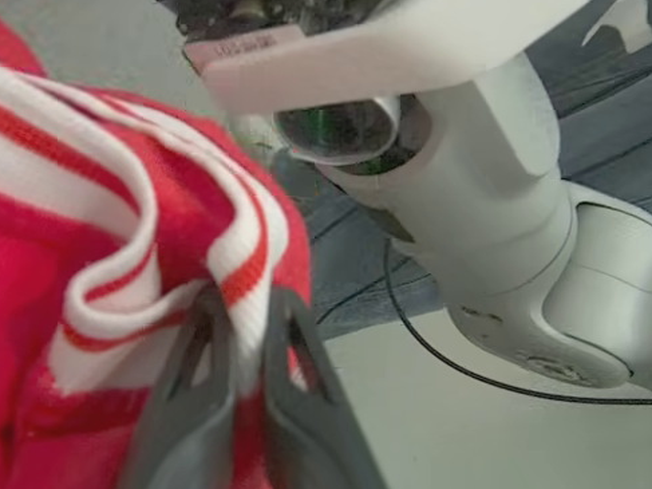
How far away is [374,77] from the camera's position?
137 mm

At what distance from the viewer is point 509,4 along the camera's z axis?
13.1 centimetres

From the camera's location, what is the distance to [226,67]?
138mm

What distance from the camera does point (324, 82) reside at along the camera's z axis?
0.139 m

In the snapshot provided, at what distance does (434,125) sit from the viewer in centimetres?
18.6

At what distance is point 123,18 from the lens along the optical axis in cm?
44.3

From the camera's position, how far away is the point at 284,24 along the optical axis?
0.439 ft
